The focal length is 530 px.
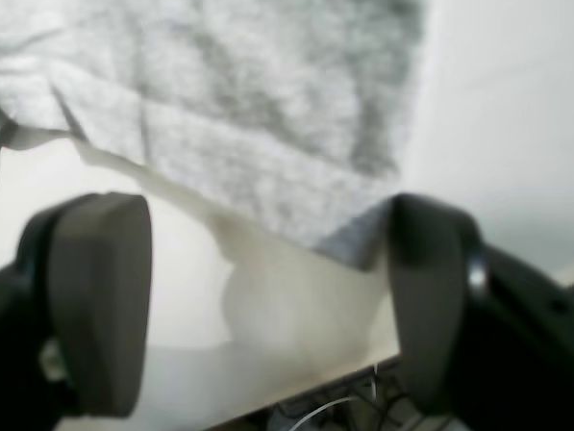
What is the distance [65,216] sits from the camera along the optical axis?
0.282 ft

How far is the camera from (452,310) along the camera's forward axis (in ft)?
0.265

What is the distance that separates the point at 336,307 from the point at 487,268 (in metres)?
0.075

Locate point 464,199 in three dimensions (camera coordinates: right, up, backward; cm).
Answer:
(3.9, 0.3, -11.8)

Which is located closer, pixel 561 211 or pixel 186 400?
pixel 561 211

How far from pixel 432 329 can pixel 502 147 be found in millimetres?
46

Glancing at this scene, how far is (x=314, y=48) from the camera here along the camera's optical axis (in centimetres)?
13.7

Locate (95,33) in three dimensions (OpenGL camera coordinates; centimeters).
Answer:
(-6.9, 6.5, -19.1)

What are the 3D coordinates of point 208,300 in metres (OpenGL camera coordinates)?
(-0.028, -0.030, -0.184)

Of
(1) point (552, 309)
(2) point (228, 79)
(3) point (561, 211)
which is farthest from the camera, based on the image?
(2) point (228, 79)

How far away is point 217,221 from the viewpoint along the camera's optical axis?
17.5 centimetres

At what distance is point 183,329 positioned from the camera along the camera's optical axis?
0.640 ft

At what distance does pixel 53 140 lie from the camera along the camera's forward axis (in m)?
0.241

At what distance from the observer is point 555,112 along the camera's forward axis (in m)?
0.106

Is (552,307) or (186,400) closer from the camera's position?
(552,307)

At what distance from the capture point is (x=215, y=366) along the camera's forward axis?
188 millimetres

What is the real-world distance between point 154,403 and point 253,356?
68mm

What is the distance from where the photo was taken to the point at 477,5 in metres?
0.113

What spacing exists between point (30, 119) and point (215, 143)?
0.380 ft

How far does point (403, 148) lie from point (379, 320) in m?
0.048

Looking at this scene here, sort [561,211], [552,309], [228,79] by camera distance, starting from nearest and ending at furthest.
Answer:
1. [552,309]
2. [561,211]
3. [228,79]

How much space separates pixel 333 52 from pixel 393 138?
27 mm

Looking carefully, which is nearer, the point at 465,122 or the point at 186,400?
the point at 465,122
